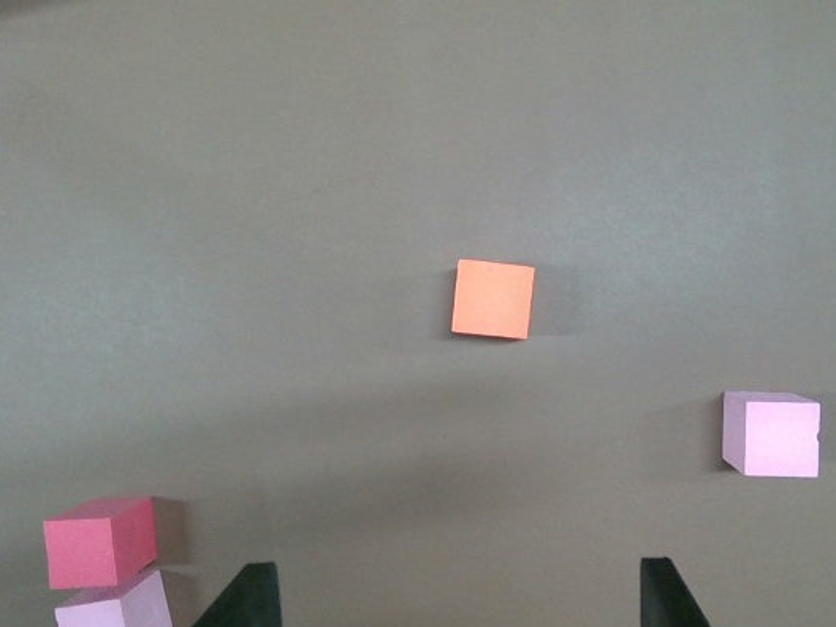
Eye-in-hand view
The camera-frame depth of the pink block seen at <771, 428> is 19.4 inches.
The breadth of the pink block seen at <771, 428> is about 2.9 inches.
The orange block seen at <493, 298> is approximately 2.4 inches in width.
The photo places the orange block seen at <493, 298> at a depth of 19.5 inches.
